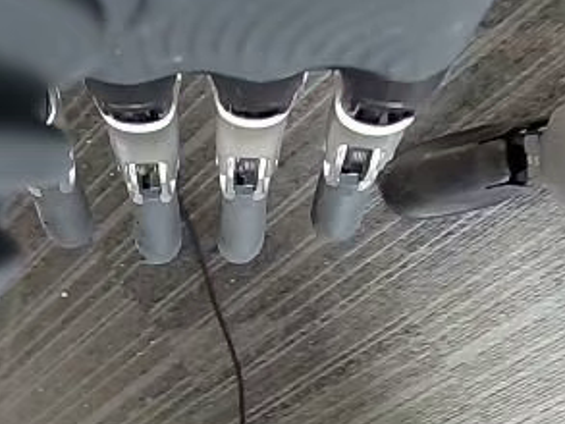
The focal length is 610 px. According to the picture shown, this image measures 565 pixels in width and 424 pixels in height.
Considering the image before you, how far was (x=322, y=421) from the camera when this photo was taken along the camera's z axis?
1.987ft

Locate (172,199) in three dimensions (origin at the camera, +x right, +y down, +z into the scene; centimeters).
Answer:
(-3.0, -0.4, 16.7)

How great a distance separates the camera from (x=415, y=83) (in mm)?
121

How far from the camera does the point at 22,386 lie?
67.5 cm

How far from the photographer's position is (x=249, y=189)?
0.585 feet

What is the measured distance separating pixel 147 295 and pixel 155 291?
1.0 centimetres

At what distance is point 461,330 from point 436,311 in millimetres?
28

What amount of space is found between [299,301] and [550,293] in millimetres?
215

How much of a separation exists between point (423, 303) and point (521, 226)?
10.2cm

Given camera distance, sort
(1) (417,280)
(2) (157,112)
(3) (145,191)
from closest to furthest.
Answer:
1. (2) (157,112)
2. (3) (145,191)
3. (1) (417,280)

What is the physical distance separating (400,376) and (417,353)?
0.028 metres

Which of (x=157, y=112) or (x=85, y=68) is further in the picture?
(x=157, y=112)

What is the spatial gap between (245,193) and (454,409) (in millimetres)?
479

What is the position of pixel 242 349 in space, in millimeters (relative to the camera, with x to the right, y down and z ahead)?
(-40, 142, 617)

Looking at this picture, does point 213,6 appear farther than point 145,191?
No

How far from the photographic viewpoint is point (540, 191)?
21.92 inches

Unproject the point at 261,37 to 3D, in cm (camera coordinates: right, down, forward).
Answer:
(-0.3, -2.3, 9.0)

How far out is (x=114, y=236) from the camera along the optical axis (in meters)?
0.638

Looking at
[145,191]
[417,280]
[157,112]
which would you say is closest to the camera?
[157,112]

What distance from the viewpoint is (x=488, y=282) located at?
572 mm

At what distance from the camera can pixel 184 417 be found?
0.635m

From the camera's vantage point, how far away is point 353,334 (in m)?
0.596

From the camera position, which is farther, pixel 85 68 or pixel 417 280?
pixel 417 280
